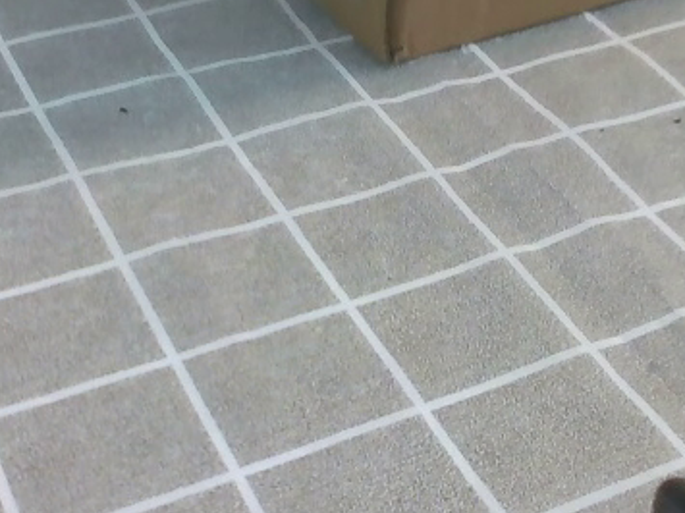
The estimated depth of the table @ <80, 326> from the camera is 292 millimeters.
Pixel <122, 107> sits 364 millimeters from the camera.
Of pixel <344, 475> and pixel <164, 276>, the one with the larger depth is pixel <164, 276>.
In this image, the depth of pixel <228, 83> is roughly 377 millimeters.
